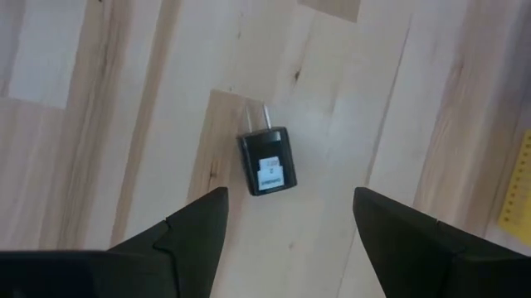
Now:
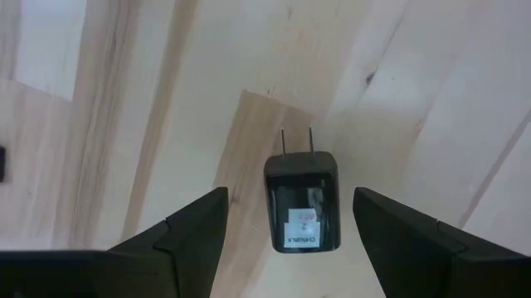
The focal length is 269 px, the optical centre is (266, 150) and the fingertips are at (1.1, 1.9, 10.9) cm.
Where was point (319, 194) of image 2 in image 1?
[279, 146]
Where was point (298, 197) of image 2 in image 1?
[264, 150]
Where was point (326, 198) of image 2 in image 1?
[283, 147]
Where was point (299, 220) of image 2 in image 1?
[268, 167]
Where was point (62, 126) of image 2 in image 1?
[55, 132]
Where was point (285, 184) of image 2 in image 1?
[254, 141]
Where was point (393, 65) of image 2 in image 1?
[310, 68]
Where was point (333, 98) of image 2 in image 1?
[276, 90]
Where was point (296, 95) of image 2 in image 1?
[250, 90]
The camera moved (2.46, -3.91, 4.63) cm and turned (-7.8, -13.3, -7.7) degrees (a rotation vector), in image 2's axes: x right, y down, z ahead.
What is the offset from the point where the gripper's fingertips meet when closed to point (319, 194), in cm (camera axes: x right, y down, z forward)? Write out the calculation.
Match in image 1: (279, 146)
Lens distortion: small
Corrected for the turn = (279, 146) rotated by (7.8, 13.3, 7.7) degrees = (347, 114)
Disparity in y = 114 - 194 = -80 px
Pixels from centre = 114 - 150 = -36 px
Depth = (focal length · move down - pixels from centre · move ahead) / disparity = (269 · (-3.91) - (-36) · 4.63) / (-80) = (-1051.79 - (-166.68)) / (-80) = -885.11 / (-80) = 11.1 cm
Right of the camera = (x - centre x) · depth / focal length = (319 - 266) · 11.1 / 269 = 2.2 cm
Down from the camera = (y - centre y) · depth / focal length = (194 - 150) · 11.1 / 269 = 1.8 cm
From the fingertips = (right, down, depth) - fingertips = (2.2, 1.8, 11.1) - (1.1, 1.9, 10.9) = (1.1, -0.1, 0.2) cm
Between the fingers? yes
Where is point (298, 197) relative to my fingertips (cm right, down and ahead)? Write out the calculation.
Match in image 1: (264, 150)
Lens distortion: small
Corrected for the turn = (264, 150) rotated by (7.8, 13.3, 7.7) degrees = (330, 117)
Disparity in y = 117 - 197 = -80 px
Pixels from centre = 117 - 150 = -33 px
Depth = (focal length · move down - pixels from centre · move ahead) / disparity = (269 · (-3.91) - (-33) · 4.63) / (-80) = (-1051.79 - (-152.79)) / (-80) = -899 / (-80) = 11.2 cm
Right of the camera = (x - centre x) · depth / focal length = (298 - 266) · 11.2 / 269 = 1.3 cm
Down from the camera = (y - centre y) · depth / focal length = (197 - 150) · 11.2 / 269 = 2.0 cm
From the fingertips = (right, down, depth) - fingertips = (1.3, 2.0, 11.2) - (1.1, 1.9, 10.9) = (0.2, 0.1, 0.3) cm
Between the fingers? yes
